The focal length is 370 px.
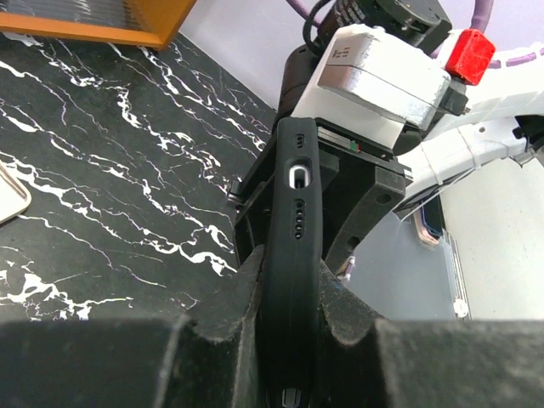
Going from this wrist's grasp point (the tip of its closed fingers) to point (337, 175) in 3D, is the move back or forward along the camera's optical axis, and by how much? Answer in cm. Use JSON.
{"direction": "forward", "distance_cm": 4.5}

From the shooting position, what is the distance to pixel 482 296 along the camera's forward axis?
8.023 ft

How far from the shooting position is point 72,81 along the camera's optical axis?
462 millimetres

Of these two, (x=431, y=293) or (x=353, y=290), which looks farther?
(x=431, y=293)

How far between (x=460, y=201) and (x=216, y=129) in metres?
2.88

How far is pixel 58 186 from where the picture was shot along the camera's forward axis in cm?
38.8

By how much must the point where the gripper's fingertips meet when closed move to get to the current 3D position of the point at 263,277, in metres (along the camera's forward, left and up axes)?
(-0.067, 0.008, 0.003)

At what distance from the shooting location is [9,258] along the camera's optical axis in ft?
1.09

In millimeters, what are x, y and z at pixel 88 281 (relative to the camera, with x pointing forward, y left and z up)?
(363, 177, -75)

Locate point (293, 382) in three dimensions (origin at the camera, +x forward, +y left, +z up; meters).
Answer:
(0.077, -0.005, -0.038)

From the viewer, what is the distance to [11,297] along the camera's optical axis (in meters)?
0.32

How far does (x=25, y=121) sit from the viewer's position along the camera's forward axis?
0.40 m

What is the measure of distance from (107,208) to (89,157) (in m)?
0.07

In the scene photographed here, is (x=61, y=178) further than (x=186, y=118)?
No

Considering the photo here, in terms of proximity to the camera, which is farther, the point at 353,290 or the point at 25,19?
the point at 353,290

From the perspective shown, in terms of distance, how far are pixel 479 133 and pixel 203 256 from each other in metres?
0.37

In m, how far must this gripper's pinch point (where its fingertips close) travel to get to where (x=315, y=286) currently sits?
0.07

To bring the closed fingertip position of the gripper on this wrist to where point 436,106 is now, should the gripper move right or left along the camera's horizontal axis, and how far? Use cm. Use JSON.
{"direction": "right", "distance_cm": 6.2}

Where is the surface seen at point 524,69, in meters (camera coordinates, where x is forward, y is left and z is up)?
(0.315, -0.227, 0.121)

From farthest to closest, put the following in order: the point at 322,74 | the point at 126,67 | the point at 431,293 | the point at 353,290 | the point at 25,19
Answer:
1. the point at 431,293
2. the point at 353,290
3. the point at 126,67
4. the point at 25,19
5. the point at 322,74

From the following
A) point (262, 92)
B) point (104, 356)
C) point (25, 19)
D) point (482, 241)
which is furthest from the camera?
point (482, 241)

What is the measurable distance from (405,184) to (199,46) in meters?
0.58

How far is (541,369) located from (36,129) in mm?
472

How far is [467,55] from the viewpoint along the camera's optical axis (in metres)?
0.15

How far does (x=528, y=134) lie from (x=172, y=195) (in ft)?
1.42

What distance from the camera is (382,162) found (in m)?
0.19

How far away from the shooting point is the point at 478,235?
8.777 feet
